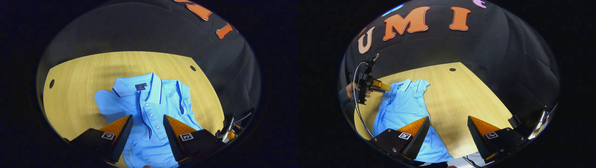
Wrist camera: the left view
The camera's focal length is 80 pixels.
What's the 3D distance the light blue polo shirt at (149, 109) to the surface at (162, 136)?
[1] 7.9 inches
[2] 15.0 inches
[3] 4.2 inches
[3] 4.2 inches

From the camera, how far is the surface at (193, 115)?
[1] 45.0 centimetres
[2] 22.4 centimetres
[2] 22.4 centimetres

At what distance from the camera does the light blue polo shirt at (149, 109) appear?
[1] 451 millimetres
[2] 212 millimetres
[2] 212 millimetres

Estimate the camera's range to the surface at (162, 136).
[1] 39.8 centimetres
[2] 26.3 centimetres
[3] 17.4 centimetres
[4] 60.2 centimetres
[3] 17.4 centimetres

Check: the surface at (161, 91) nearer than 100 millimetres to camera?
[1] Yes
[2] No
[2] No

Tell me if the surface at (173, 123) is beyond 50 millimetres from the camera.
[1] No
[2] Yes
[2] Yes

